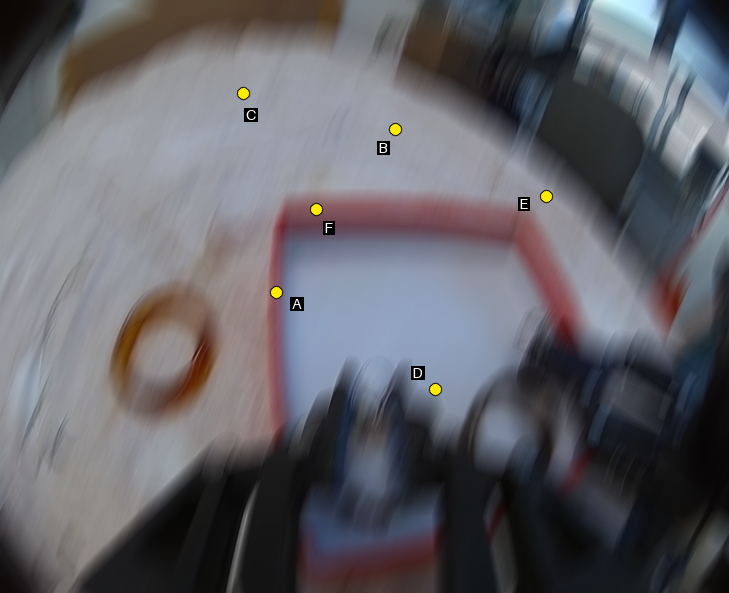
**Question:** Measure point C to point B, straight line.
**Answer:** 37.1 centimeters

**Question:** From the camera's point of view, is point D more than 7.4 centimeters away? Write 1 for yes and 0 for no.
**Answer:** 1

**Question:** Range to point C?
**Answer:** 42.5 centimeters

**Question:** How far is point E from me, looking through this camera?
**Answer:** 33.5 centimeters

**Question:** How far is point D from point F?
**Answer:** 13.9 centimeters

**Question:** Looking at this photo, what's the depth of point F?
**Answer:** 17.5 centimeters

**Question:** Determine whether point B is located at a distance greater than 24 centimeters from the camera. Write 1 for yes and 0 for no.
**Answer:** 1

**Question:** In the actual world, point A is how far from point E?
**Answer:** 39.9 centimeters

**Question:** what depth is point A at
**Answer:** 15.1 centimeters

